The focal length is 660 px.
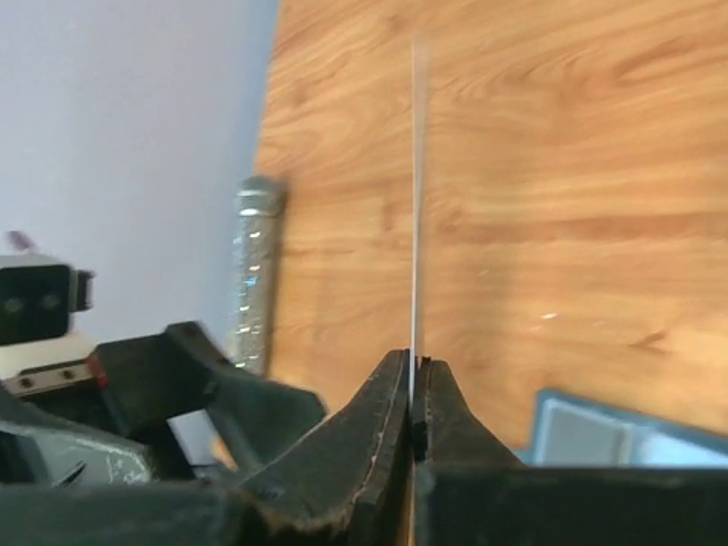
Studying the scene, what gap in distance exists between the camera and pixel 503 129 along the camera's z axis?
1.507 ft

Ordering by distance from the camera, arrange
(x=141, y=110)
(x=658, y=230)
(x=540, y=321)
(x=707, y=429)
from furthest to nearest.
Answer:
(x=141, y=110) → (x=540, y=321) → (x=658, y=230) → (x=707, y=429)

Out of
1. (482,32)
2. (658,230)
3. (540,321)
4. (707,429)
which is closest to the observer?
(707,429)

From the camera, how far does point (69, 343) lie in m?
0.367

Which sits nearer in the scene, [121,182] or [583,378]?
[583,378]

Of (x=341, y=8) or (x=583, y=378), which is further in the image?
(x=341, y=8)

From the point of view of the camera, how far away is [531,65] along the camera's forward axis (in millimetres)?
445

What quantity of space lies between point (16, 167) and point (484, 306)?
1.910 ft

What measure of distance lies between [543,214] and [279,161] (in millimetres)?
436

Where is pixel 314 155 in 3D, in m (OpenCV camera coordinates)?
(-0.050, -0.124, 0.707)

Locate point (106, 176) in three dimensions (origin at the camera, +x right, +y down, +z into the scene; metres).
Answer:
(-0.301, -0.113, 0.818)

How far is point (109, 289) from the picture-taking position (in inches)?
32.36

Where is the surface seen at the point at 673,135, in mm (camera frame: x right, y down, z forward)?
(169, -75, 341)

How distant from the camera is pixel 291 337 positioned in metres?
0.688

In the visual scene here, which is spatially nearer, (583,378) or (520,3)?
(583,378)

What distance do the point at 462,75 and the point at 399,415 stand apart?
1.474 feet

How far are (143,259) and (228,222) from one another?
0.117m

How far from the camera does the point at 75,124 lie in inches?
31.53

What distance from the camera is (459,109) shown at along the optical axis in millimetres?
508

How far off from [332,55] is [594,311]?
1.482 feet

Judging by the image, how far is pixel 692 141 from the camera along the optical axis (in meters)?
0.330

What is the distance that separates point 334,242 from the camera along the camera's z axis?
0.643 metres

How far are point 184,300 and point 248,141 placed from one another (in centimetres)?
22.6
